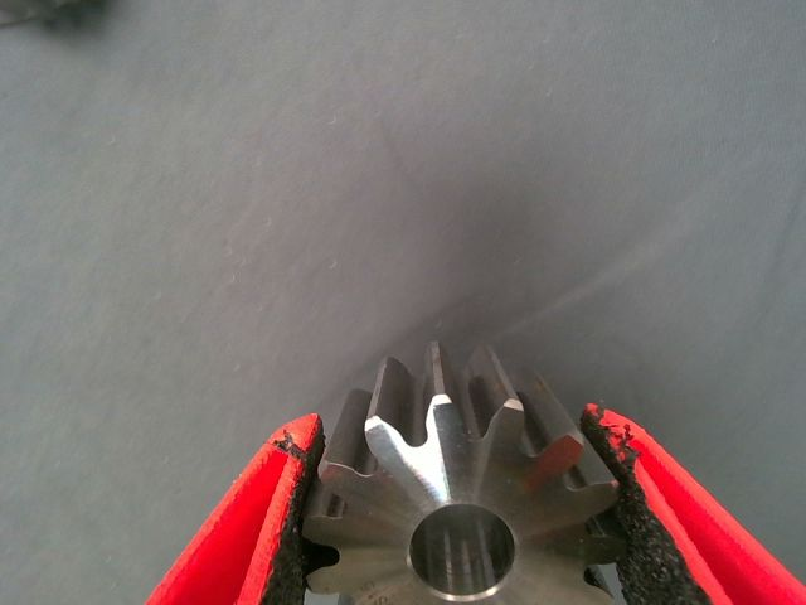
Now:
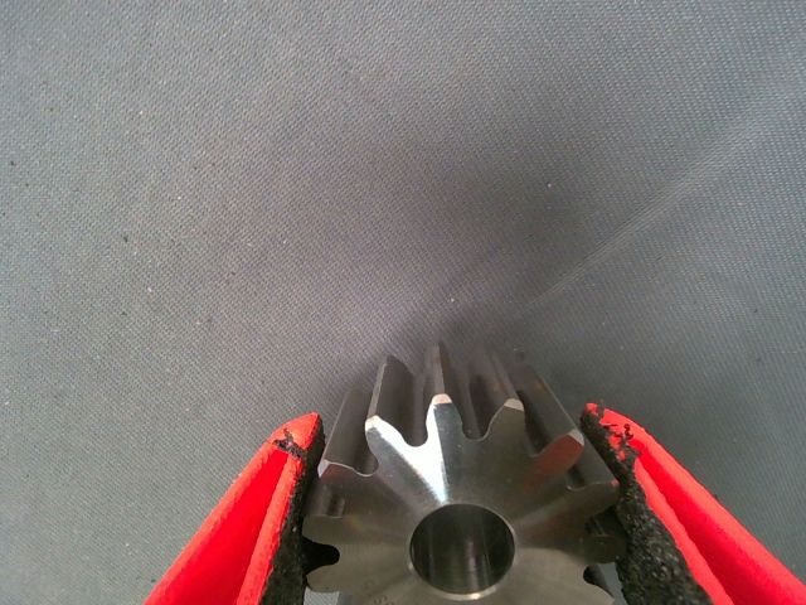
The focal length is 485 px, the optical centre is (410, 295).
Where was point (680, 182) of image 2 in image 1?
[592, 266]
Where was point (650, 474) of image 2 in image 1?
on the gripper
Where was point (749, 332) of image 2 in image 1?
[626, 374]
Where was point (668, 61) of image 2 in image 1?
[593, 188]
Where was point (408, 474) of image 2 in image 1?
moved
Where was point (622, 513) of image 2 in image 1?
on the gripper
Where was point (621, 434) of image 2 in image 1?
on the gripper
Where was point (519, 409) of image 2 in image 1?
on the gripper
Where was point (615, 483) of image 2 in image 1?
on the gripper
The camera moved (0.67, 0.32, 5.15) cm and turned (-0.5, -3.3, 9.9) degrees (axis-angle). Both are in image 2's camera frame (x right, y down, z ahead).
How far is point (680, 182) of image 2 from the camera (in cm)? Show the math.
In image 1: (592, 266)
Lens distortion: small
Without the rotation = (592, 266) rotated by (0.5, 3.3, -9.9) degrees = (616, 227)
Shift in x = 616 - 680 = -64 px
Pixels from centre = 616 - 410 = 206 px
Depth = (focal length * move right - pixels from centre * move ahead) / shift = (485 * 0.67 - 206 * 5.15) / (-64) = (324.95 - 1060.9) / (-64) = -735.95 / (-64) = 11.5 cm
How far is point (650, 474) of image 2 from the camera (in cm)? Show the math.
In image 1: it moves with the camera, so can't triangulate
Depth ~ 7.2 cm
